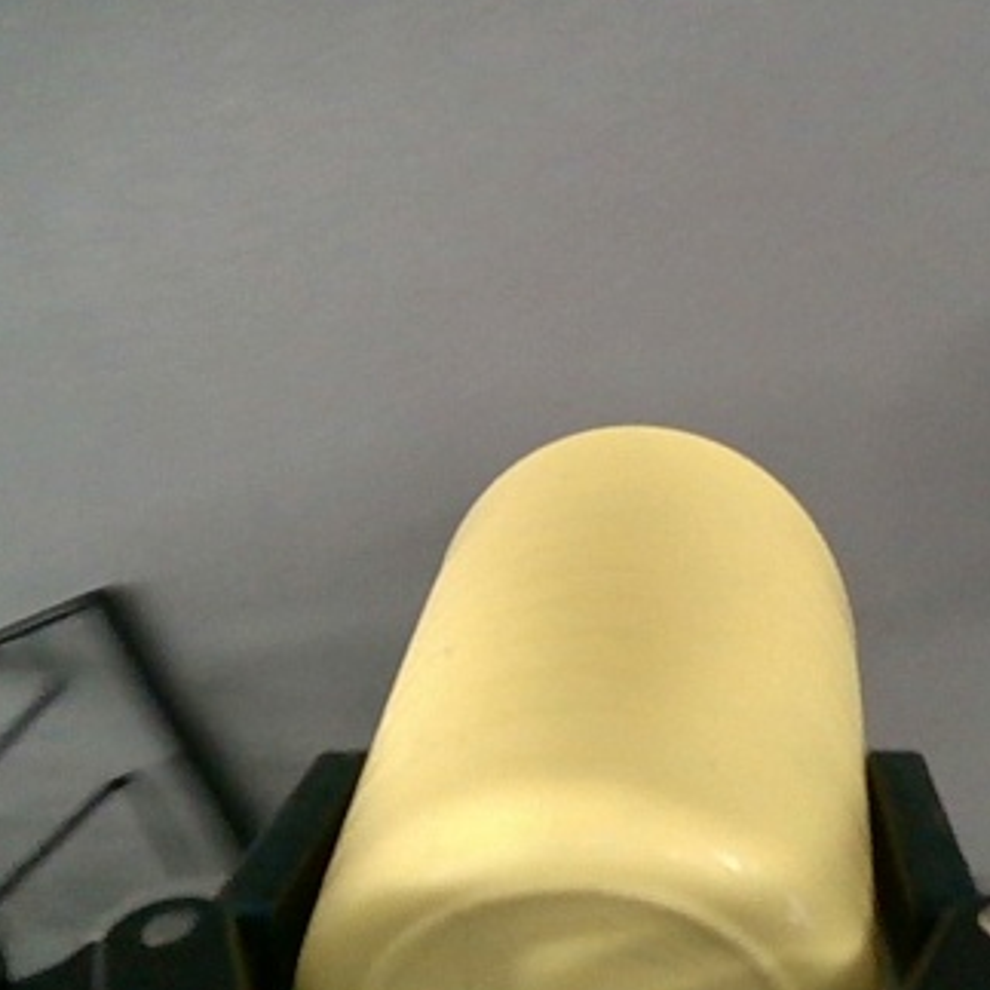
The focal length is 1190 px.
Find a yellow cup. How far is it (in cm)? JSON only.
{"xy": [593, 921], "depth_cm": 10.4}
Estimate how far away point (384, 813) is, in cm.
11.6
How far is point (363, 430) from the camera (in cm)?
33.5
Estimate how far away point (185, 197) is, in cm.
32.4
